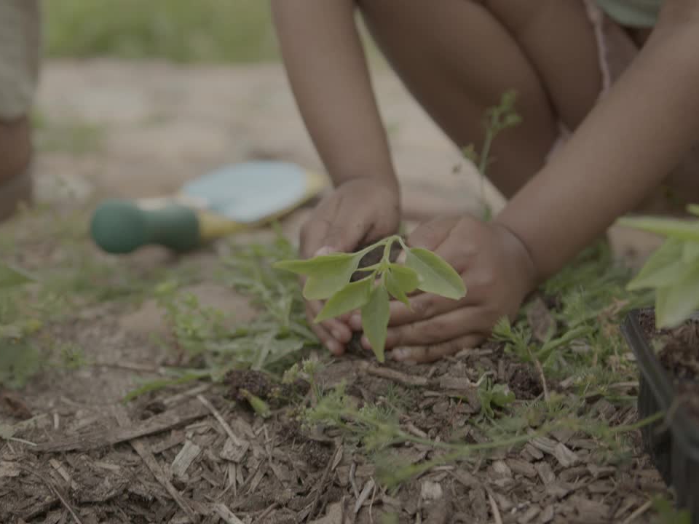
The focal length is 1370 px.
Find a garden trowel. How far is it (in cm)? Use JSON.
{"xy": [206, 207], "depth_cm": 143.4}
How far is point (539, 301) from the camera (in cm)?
105.4
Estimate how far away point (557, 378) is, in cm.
96.9
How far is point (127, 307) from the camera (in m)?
1.227
